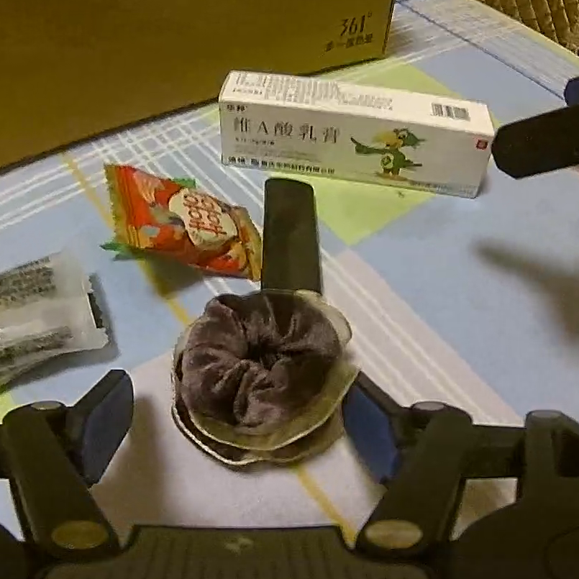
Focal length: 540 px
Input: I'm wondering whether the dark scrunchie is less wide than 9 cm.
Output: Yes.
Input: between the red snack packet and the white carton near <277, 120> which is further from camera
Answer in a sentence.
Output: Of the red snack packet and the white carton near <277, 120>, the more distant from the viewpoint is the white carton.
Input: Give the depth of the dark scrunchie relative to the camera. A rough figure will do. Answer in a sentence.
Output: The distance between the lens and the dark scrunchie is 14 cm.
